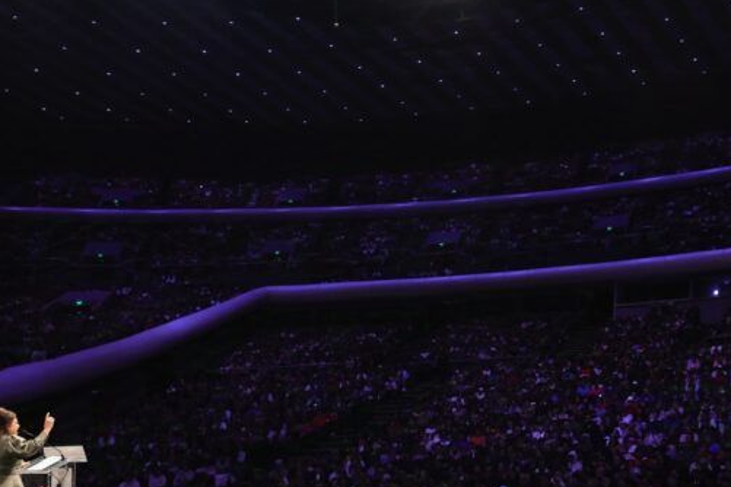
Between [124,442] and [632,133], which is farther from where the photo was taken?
[632,133]

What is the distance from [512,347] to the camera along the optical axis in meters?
23.5

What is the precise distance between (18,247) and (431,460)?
24145 mm

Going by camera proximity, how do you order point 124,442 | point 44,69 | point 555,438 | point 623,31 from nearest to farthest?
point 555,438 < point 124,442 < point 623,31 < point 44,69

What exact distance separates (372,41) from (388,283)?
8192 millimetres

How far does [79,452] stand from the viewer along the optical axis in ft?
24.3

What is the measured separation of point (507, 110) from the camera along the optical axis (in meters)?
34.1

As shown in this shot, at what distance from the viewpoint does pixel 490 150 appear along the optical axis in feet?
117

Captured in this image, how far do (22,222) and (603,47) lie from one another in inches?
931

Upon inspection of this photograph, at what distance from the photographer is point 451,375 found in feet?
75.4

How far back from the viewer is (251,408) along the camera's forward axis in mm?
20580

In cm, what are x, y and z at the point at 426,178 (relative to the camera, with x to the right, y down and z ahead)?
(268, -281, 3562)

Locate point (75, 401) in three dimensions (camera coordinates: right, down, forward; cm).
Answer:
(-823, 452, 2434)

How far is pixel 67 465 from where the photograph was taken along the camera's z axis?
7841 mm

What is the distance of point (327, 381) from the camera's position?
22.9 metres

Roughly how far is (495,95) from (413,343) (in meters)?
11.4

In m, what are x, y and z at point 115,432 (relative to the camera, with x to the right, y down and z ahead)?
(-5.97, 4.56, 20.47)

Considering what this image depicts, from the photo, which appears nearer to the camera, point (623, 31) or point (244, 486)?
point (244, 486)

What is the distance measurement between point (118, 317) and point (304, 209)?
9.36 m

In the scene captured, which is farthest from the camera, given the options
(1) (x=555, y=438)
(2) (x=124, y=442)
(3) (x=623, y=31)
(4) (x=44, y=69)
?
(4) (x=44, y=69)

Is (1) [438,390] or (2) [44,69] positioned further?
(2) [44,69]

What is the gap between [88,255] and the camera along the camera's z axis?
34.0 m

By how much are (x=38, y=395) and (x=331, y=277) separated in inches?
460
